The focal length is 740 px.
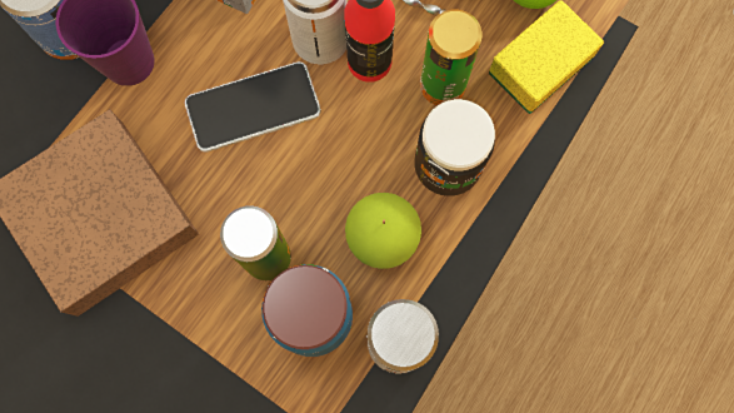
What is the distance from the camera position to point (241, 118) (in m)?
0.849

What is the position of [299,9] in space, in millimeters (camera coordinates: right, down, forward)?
(-68, -197, 755)

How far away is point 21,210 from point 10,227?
0.066ft

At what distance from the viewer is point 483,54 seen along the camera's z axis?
34.47 inches

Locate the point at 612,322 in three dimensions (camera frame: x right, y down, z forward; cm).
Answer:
(50.0, 23.6, 150.0)

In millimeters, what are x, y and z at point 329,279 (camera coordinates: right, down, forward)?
(-36, 70, 711)

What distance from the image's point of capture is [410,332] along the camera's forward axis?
0.678m

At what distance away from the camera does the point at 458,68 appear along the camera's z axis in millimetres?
756

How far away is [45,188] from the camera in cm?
78.9

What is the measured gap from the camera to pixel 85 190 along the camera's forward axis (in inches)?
31.04

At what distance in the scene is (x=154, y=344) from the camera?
31.38 inches

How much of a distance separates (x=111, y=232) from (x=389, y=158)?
0.310m

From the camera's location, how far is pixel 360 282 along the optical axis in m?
0.812

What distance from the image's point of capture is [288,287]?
0.709 m
